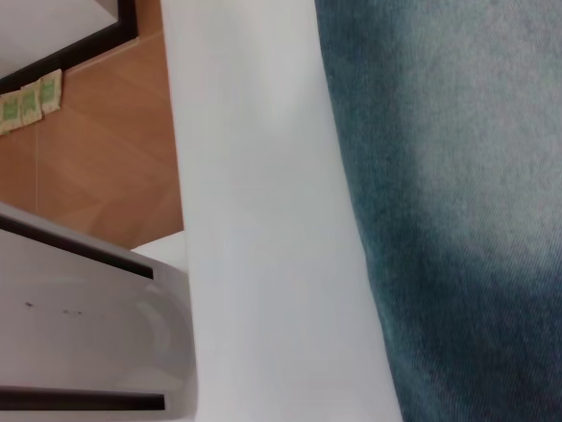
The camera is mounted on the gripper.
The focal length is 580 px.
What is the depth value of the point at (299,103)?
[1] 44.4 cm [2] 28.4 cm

[2] 28.4 cm

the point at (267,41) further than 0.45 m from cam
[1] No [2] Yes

[1] No

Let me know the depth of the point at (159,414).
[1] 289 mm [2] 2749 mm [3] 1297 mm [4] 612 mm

[4] 612 mm

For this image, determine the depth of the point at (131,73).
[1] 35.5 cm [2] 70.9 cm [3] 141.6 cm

[3] 141.6 cm

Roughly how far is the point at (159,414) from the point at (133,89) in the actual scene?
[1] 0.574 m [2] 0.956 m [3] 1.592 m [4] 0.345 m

[2] 0.956 m

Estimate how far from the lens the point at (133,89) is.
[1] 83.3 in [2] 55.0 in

[2] 55.0 in

